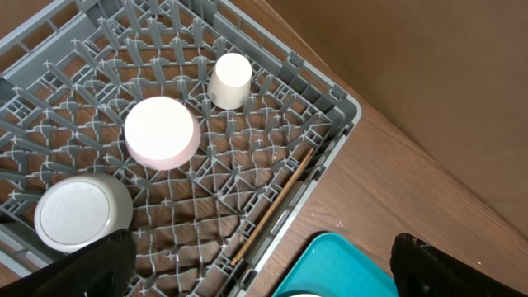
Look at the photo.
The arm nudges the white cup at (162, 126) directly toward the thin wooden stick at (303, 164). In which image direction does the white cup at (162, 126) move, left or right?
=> right
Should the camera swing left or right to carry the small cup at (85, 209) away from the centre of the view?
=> right
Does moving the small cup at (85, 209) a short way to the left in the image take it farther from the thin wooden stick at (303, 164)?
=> yes
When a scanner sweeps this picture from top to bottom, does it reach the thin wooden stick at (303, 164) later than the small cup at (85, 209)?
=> no
